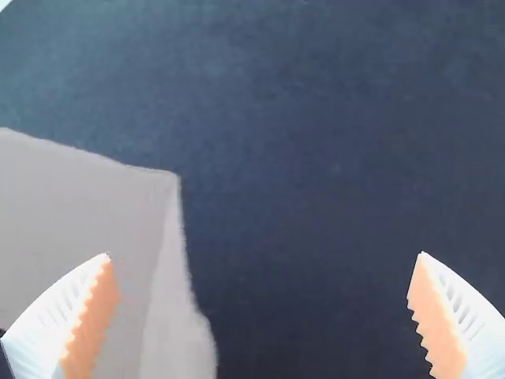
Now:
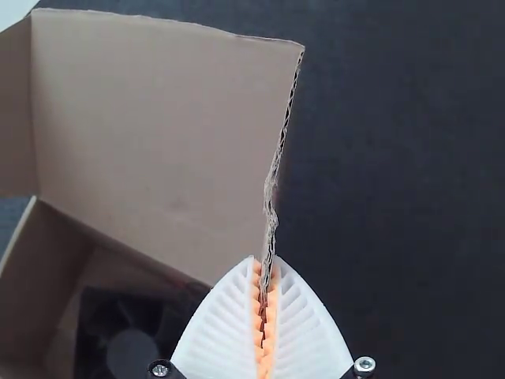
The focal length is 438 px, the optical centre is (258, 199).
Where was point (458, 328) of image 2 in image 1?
out of view
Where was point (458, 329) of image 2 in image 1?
out of view
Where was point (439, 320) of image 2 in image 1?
out of view
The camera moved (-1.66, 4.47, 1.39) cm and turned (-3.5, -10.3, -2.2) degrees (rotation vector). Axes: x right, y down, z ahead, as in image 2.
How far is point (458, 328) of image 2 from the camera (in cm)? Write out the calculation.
Same point in image 1: out of view, so can't triangulate
Estimated depth ≈ 26.8 cm
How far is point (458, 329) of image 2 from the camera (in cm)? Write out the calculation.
Same point in image 1: out of view, so can't triangulate
Estimated depth ≈ 26.8 cm
